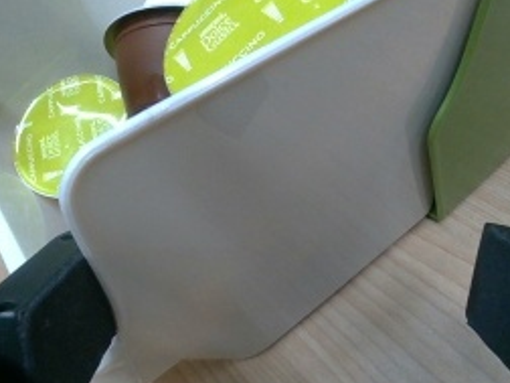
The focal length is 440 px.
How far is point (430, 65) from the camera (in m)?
0.115
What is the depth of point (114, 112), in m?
0.175
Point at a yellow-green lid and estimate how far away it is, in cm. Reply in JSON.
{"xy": [75, 110], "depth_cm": 17.7}
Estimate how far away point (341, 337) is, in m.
0.161
